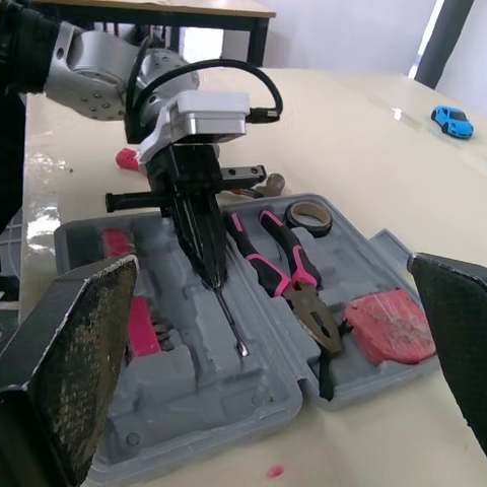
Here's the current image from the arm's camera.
From the camera's view, which of the two is not the rightmost: the tape roll at pixel (305, 216) or the black handle at pixel (129, 198)?
A) the tape roll
B) the black handle
Answer: B
Gust hitting the black handle at pixel (129, 198) on its outward-facing side: would it move right or left in the photo?
A) left
B) right
Answer: B
